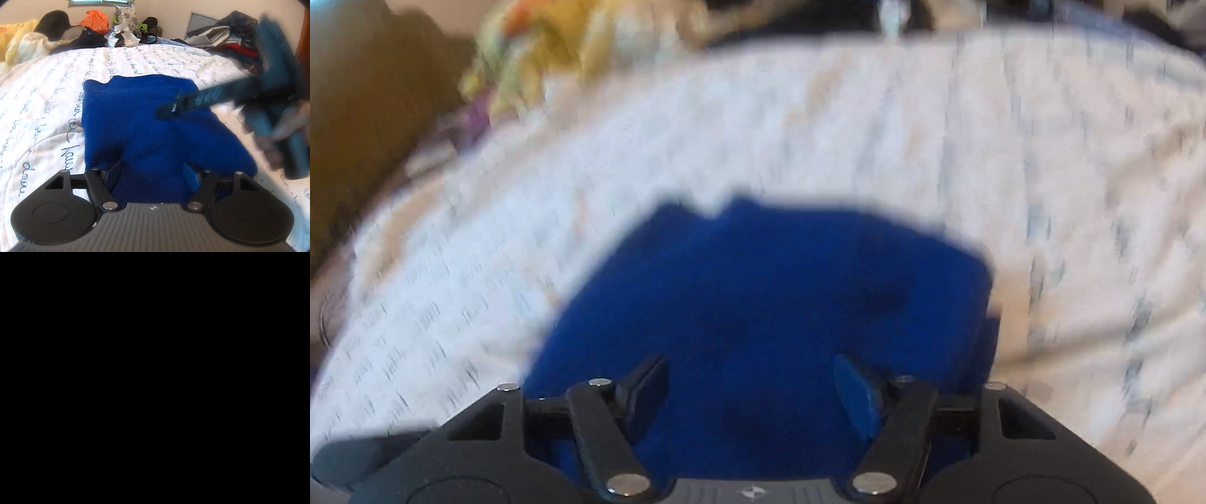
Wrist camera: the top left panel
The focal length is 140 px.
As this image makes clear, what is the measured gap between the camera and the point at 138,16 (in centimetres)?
205.4

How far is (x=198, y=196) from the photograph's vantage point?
6.9 cm

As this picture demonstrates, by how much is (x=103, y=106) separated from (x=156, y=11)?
2.99 metres

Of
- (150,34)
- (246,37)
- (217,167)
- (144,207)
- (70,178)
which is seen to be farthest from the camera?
(246,37)

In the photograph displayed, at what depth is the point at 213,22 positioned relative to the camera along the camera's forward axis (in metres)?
1.59

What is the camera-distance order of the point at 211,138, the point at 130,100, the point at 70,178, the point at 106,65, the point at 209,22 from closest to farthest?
the point at 70,178 → the point at 211,138 → the point at 130,100 → the point at 106,65 → the point at 209,22

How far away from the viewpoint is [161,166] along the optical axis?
14.9cm

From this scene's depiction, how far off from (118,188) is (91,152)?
0.05 meters

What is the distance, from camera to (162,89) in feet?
0.80

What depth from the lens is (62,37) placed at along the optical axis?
2.025ft

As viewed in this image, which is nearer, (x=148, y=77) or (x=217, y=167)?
(x=217, y=167)

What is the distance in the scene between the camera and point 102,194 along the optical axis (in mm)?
70

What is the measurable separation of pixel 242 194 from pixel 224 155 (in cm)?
10.3

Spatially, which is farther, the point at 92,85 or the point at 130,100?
the point at 92,85

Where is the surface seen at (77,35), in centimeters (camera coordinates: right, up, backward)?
(-48.7, 60.4, -67.3)

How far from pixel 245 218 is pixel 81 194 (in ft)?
0.46

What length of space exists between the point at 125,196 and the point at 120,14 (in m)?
2.51

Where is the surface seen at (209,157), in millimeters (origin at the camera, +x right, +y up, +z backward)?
(65, -31, -158)

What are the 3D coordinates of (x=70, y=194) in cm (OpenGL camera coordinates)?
(-4.4, -3.4, -6.2)

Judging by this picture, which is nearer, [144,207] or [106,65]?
[144,207]

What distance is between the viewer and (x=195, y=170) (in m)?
0.11

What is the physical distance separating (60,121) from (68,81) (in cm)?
16.0

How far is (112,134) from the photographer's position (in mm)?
163
